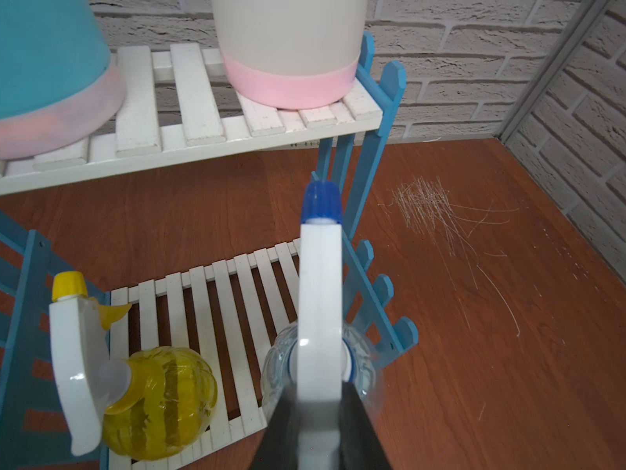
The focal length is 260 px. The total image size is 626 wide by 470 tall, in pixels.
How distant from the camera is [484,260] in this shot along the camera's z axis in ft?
1.513

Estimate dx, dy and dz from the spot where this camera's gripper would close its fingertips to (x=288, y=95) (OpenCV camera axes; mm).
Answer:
(-17, -126, 56)

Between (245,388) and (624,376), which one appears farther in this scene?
(624,376)

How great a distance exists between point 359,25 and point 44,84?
14.5cm

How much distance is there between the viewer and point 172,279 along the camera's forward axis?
37.3cm

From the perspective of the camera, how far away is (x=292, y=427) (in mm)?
69

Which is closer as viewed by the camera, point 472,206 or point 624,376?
point 624,376

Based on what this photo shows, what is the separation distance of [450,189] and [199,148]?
54.6 cm

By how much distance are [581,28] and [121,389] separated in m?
0.876

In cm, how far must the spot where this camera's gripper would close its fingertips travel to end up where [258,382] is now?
26.2

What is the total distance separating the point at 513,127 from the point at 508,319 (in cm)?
51.3

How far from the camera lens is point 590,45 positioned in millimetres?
506

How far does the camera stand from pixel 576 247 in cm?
49.6

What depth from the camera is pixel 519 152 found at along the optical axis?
65.9 cm

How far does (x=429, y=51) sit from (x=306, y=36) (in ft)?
1.654

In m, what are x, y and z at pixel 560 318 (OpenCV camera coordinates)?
(0.402, 0.126, 0.410)

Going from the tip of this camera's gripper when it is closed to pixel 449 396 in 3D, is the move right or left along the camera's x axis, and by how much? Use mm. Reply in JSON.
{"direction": "right", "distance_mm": 177}

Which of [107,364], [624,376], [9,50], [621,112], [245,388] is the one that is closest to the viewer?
[9,50]

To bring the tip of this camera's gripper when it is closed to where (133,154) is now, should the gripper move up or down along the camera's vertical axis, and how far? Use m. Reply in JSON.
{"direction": "up", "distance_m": 0.089}

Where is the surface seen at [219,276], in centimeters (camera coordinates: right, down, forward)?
(-13.4, 5.7, 38.2)

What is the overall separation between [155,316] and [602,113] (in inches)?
33.02

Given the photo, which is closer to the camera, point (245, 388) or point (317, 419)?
point (317, 419)

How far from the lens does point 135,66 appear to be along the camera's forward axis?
16.6 cm

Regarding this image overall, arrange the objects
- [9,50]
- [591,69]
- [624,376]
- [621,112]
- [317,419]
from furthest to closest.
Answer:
[591,69], [621,112], [624,376], [9,50], [317,419]

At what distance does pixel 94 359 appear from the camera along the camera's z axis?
0.158 metres

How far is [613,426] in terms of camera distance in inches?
12.89

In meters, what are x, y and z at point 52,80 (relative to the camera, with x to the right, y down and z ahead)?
(-0.103, -0.058, 0.110)
